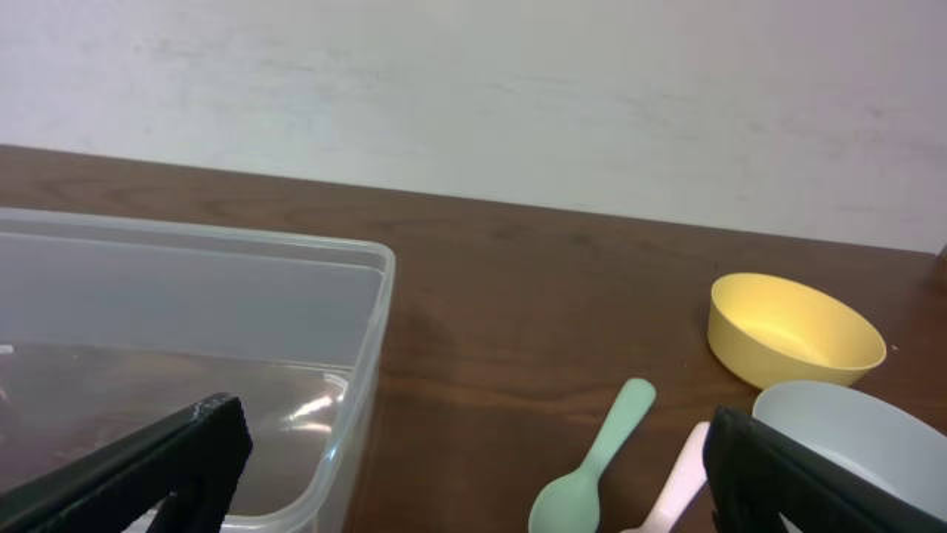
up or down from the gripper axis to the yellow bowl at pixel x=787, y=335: down
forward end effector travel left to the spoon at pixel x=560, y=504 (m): 0.11
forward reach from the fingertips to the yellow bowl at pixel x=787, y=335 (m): 0.28
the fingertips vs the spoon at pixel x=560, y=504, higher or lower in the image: higher
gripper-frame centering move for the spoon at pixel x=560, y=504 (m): right: 0.05, then down: 0.16
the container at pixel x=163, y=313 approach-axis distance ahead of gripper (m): 0.20
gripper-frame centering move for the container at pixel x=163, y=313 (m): left: 0.21, then down: 0.09
